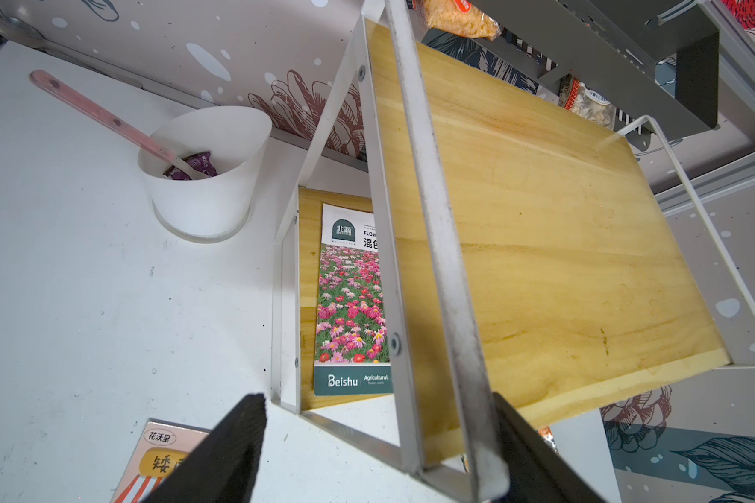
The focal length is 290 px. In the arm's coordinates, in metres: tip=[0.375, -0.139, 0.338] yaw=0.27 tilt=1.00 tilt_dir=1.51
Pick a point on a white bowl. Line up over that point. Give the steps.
White bowl: at (201, 210)
Going straight down, the gripper lands at: (254, 393)
Gap right in the picture ≈ -0.092 m
Gap up in the picture ≈ 0.169 m
Picture right, in the arm's axes = (cos(yaw), sin(yaw)) = (cos(0.27), sin(0.27)) = (0.964, 0.267)
Picture up, in the arm's axes = (-sin(yaw), cos(yaw)) = (-0.267, 0.964)
Move = gap right × picture right + gap up × picture up = -0.092 × (0.964, 0.267) + 0.169 × (-0.267, 0.964) = (-0.134, 0.138) m
New position = tip + move = (0.375, -0.139) + (-0.134, 0.138) = (0.241, -0.001) m
Length of the move = √((-0.134)² + 0.138²) = 0.192 m
Lined up already (within 0.02 m)? 0.192 ≥ 0.02, so no
